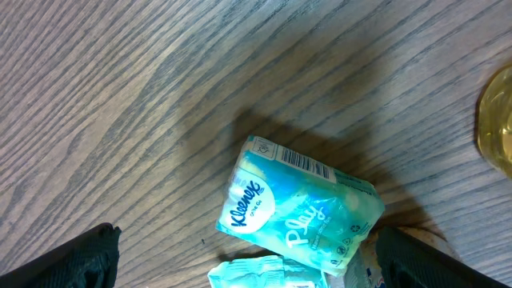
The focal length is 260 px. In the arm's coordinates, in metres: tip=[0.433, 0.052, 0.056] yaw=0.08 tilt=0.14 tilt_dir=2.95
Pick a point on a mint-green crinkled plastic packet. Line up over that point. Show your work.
Mint-green crinkled plastic packet: pixel (301, 209)
Where the gripper would land: (263, 188)
Gap right in the picture ≈ 0.019 m
Gap up in the picture ≈ -0.011 m
Picture right, in the arm's axes = (cos(yaw), sin(yaw)) = (cos(0.08), sin(0.08)) = (0.997, 0.080)
Picture up, in the arm's axes = (-sin(yaw), cos(yaw)) = (-0.080, 0.997)
Move = gap right × picture right + gap up × picture up = 0.019 × (0.997, 0.080) + (-0.011) × (-0.080, 0.997) = (0.020, -0.009) m
New position = tip + move = (0.433, 0.052) + (0.020, -0.009) = (0.453, 0.043) m
Length of the move = √(0.020² + (-0.009)²) = 0.022 m
Already lined up (within 0.02 m)? 0.022 ≥ 0.02, so no
